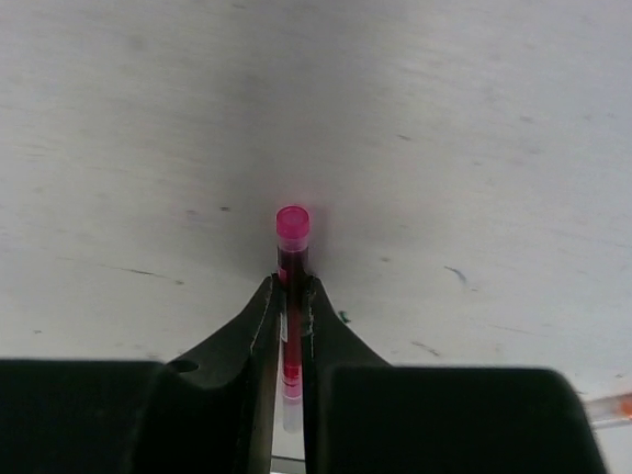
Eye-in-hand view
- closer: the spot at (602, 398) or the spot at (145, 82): spot at (145, 82)
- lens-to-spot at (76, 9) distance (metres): 0.089
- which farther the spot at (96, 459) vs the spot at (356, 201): spot at (356, 201)
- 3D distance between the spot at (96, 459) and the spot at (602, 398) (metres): 0.240
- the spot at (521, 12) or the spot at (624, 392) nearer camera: spot at (521, 12)
